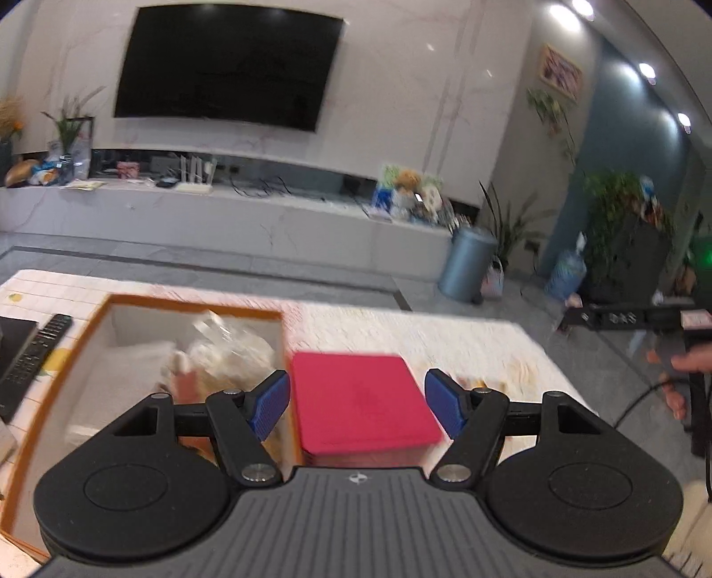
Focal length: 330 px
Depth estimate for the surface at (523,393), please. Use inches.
20 inches

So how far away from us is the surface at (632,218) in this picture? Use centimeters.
206 centimeters

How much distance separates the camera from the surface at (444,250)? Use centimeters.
194 centimeters

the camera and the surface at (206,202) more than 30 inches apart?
yes

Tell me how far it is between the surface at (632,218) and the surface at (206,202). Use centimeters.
320 centimeters

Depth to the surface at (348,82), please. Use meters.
1.58 meters

